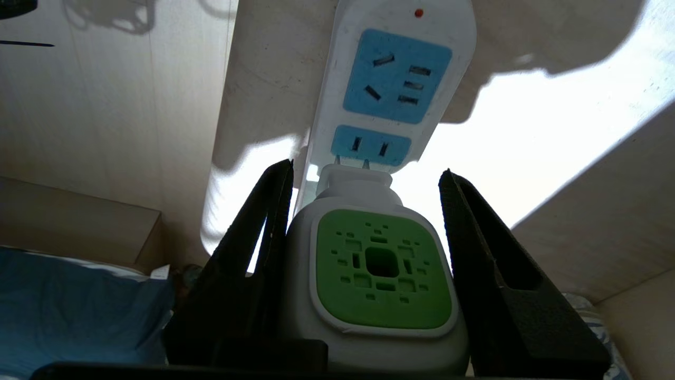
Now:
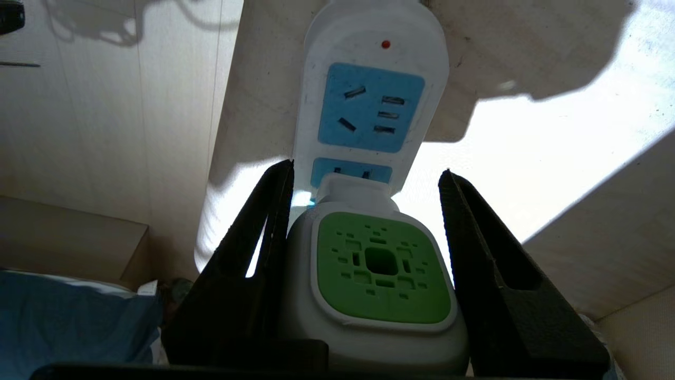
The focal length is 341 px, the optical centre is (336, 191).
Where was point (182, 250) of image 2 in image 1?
[193, 236]
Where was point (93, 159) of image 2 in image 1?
[107, 145]
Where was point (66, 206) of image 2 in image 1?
[81, 191]
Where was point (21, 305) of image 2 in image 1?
[42, 286]
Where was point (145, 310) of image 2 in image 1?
[158, 292]
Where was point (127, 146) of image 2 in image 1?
[140, 133]
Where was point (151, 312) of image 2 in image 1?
[164, 295]
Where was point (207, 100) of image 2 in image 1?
[218, 87]
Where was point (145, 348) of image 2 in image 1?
[158, 329]
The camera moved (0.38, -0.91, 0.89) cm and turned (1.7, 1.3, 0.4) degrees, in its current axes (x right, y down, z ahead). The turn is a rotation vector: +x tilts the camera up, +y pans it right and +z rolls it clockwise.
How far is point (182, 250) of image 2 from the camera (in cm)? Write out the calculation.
Match in image 1: (193, 236)
Lens distortion: small
Corrected for the turn = (193, 236) rotated by (-1.7, -1.3, -0.4) degrees = (184, 248)
Shift in x = 184 - 182 = 2 px, too small to triangulate
Depth by eye ≈ 151.8 cm
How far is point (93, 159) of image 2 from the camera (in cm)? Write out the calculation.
Match in image 1: (107, 145)
Lens distortion: small
Corrected for the turn = (107, 145) rotated by (-1.7, -1.3, -0.4) degrees = (96, 156)
Shift in x = 96 - 93 = 3 px, too small to triangulate
Depth by eye ≈ 119.5 cm
